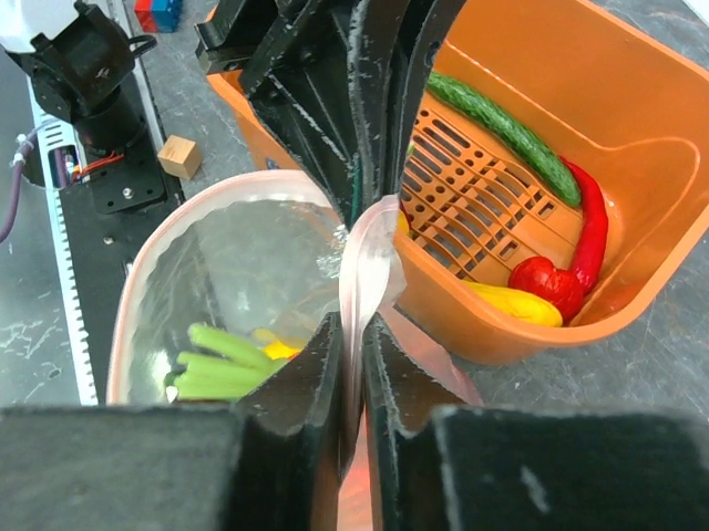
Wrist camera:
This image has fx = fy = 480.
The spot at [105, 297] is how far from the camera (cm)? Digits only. 44.9
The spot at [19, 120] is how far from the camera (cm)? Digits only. 53.8
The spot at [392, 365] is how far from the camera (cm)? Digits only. 10.2
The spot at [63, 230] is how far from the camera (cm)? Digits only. 48.0
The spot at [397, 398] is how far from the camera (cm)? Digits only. 8.3
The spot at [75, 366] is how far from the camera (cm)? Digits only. 42.3
